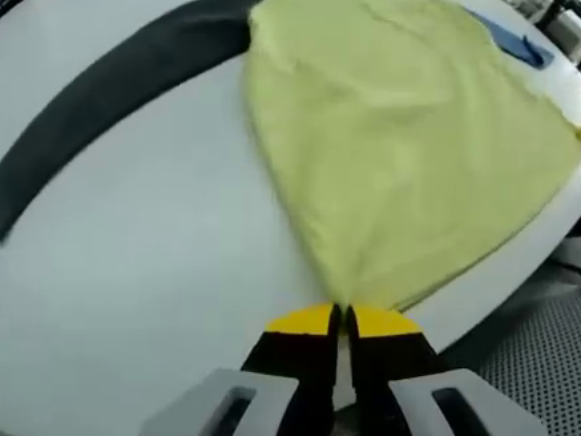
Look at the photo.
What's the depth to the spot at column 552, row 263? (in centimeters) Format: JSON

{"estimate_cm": 14.8}

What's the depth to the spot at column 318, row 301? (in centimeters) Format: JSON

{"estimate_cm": 14.0}

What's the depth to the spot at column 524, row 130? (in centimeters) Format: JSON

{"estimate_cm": 19.5}

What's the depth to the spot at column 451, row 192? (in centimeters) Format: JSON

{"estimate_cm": 16.4}

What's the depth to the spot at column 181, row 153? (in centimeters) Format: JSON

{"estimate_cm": 17.8}

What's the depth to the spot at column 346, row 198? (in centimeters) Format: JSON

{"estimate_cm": 15.8}

